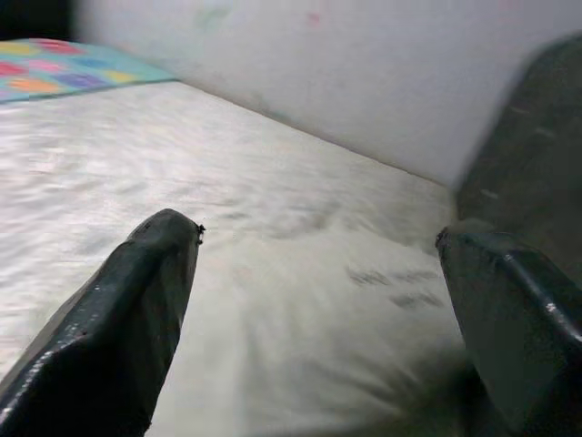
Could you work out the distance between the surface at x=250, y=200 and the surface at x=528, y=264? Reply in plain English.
The distance is about 0.809 m.

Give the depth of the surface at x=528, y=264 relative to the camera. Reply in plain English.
Estimated at 0.071 m.

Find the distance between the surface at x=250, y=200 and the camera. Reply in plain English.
Around 0.866 m.

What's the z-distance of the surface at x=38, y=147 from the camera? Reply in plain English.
0.827 m from the camera.

